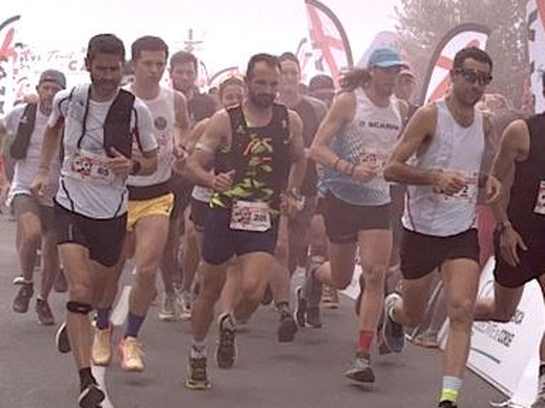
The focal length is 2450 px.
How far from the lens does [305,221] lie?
23.1 m

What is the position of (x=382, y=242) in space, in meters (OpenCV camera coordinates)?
(0.75, 0.27, 16.73)

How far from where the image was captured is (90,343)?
44.2ft

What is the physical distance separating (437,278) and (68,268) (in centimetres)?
843

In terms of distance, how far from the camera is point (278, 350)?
18.6 m

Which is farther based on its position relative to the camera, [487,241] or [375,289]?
[487,241]

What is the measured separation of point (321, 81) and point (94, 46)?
55.2 ft

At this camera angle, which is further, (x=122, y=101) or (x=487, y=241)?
(x=487, y=241)

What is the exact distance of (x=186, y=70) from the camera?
69.6ft

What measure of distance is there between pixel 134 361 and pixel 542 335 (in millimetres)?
2771

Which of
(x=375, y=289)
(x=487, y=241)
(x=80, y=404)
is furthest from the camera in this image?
(x=487, y=241)

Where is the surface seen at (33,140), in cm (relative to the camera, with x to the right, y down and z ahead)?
(-206, -55, 2117)

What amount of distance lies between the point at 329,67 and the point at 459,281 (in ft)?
117

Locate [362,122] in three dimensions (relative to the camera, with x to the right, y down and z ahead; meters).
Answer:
(0.64, -0.58, 17.29)

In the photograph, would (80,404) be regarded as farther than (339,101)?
No

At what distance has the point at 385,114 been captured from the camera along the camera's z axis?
17392 millimetres

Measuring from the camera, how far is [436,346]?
64.9ft

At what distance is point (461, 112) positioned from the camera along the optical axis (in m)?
13.8

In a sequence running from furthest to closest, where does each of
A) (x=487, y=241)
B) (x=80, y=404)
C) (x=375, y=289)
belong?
(x=487, y=241), (x=375, y=289), (x=80, y=404)

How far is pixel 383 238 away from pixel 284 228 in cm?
447

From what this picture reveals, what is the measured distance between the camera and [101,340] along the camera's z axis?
1626 cm

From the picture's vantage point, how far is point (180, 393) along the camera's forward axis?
14.7 meters

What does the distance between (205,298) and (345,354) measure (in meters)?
3.38
